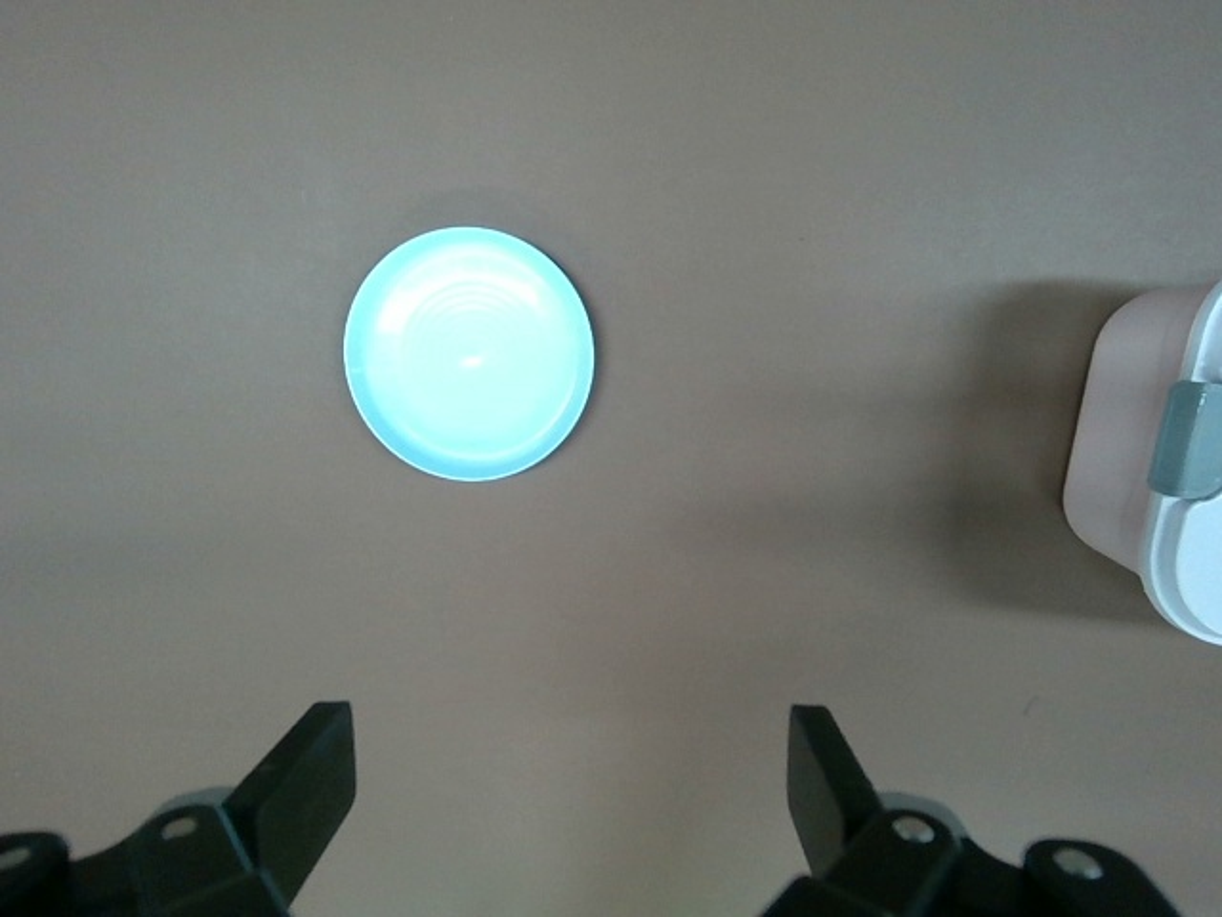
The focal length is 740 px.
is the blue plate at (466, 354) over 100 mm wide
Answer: Yes
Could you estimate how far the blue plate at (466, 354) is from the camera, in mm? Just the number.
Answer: 555
